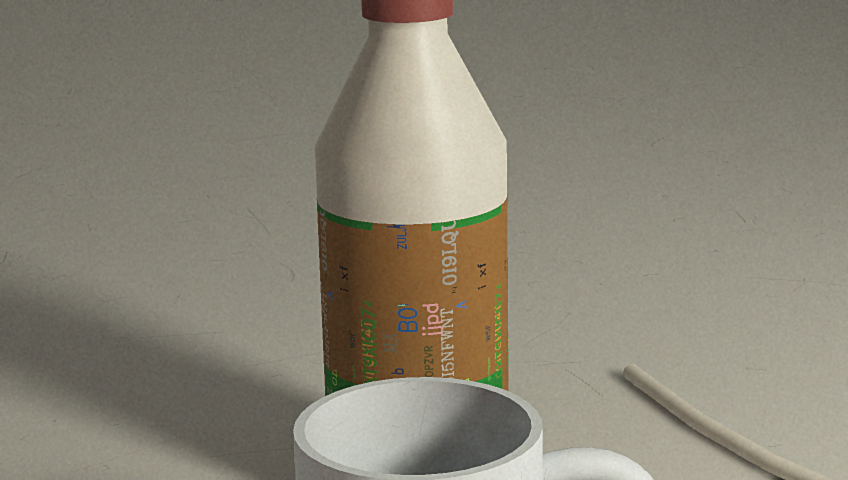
For the surface at (301, 394) versus the surface at (484, 157), the deeper object is the surface at (301, 394).
For the surface at (198, 245) versus the surface at (88, 373), the deeper object is the surface at (198, 245).
For the surface at (599, 476) versus the surface at (380, 221), the deeper object is the surface at (380, 221).
